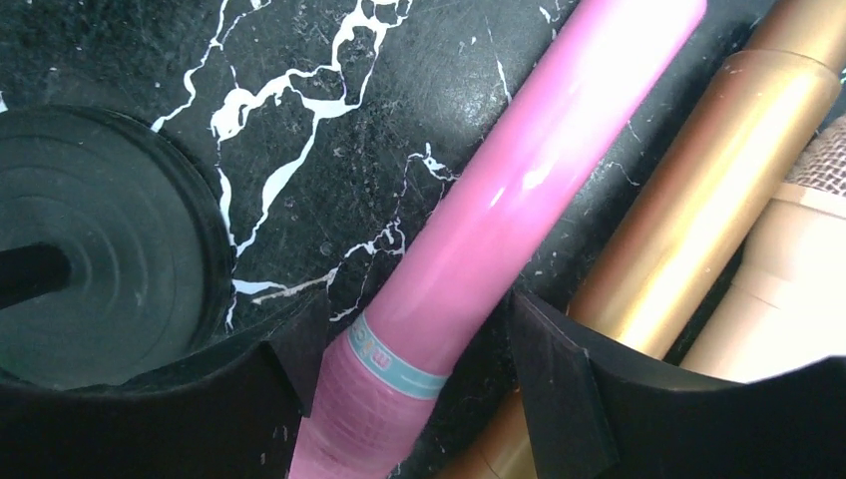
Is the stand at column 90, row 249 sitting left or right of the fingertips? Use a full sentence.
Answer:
To grasp the stand at column 90, row 249, the jaws have to slide left.
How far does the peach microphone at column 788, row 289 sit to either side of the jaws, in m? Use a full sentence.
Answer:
The left/right displacement of the peach microphone at column 788, row 289 relative to the tool tip is 0.115 meters to the right.
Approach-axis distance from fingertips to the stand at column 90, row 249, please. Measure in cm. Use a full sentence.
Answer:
The forward offset of the stand at column 90, row 249 from the gripper's fingertips along the gripper's axis is 1.5 centimeters.
